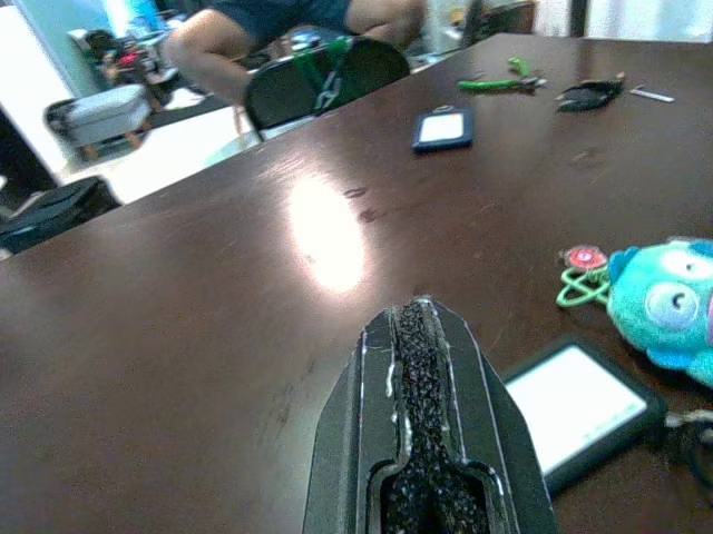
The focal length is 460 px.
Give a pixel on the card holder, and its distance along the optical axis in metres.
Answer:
[574,402], 0.213 metres

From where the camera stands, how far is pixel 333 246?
1.315ft

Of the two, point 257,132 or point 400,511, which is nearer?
point 400,511

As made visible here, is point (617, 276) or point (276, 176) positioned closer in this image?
point (617, 276)

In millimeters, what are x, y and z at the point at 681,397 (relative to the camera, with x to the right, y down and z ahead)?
(144, 60, 206)

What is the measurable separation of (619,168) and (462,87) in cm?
33.1

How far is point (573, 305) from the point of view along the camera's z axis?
0.267 metres

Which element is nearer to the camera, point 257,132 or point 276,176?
point 276,176

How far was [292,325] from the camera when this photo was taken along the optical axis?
0.326 m

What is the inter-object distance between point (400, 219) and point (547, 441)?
0.243 m

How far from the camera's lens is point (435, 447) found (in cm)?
6.7

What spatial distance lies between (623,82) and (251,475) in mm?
544

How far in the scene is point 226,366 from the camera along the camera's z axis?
30.8 cm

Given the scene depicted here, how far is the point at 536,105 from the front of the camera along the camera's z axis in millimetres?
535

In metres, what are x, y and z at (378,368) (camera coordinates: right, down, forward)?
(0.003, 0.018, 0.081)

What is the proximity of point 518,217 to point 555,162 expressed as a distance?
94 millimetres

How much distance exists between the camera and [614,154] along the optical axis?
0.399 metres

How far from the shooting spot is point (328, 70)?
0.954 m
